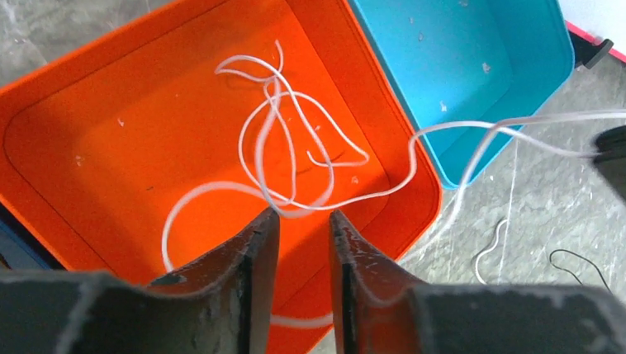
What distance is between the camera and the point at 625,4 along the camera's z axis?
0.34m

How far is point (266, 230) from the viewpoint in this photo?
0.382 ft

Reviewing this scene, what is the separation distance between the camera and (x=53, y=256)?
0.15 metres

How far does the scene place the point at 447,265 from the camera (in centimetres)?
32.2

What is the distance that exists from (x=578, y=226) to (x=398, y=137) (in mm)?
329

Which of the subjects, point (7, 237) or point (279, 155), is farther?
point (279, 155)

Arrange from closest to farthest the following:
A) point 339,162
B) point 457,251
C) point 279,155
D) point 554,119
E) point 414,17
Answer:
point 279,155 → point 339,162 → point 414,17 → point 457,251 → point 554,119

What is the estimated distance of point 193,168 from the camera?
0.22 metres

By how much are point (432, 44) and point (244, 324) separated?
0.930 feet

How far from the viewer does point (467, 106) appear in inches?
12.56

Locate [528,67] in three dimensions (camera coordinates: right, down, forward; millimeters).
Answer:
(202, -103, 326)

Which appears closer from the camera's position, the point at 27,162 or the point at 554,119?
the point at 27,162

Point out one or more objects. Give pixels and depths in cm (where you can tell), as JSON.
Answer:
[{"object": "thin white cable", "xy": [286, 134]}, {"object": "orange tray", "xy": [76, 114], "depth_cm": 18.8}]

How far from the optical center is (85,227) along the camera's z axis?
19.2cm

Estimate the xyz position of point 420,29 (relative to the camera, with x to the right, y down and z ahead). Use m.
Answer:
(0.089, -0.122, 0.290)

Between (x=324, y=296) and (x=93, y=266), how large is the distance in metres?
0.13

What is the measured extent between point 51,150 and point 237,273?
15.9 centimetres

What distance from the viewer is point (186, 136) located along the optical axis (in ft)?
0.70
